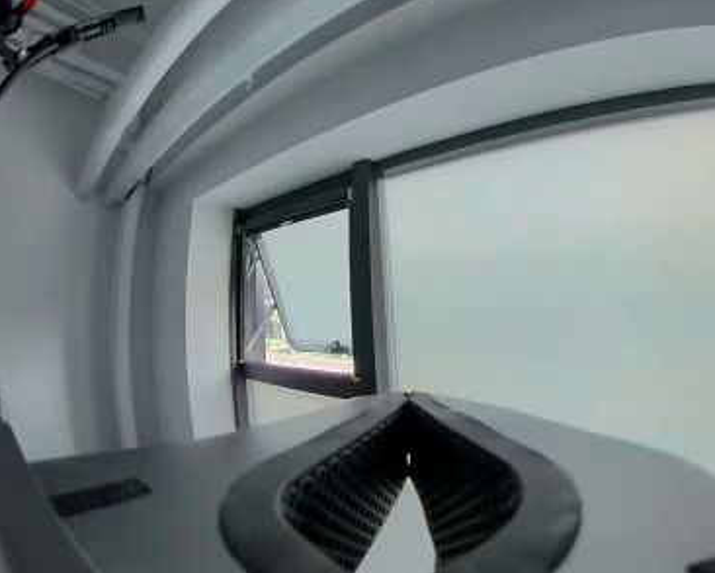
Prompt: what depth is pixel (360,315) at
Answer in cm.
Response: 108.8 cm

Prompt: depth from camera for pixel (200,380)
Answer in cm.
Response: 145.7 cm

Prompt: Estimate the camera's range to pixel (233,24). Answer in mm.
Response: 669 mm

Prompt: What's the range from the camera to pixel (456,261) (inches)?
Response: 38.1 in

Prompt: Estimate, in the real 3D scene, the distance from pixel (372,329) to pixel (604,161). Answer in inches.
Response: 37.9 in

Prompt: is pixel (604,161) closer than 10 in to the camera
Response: no

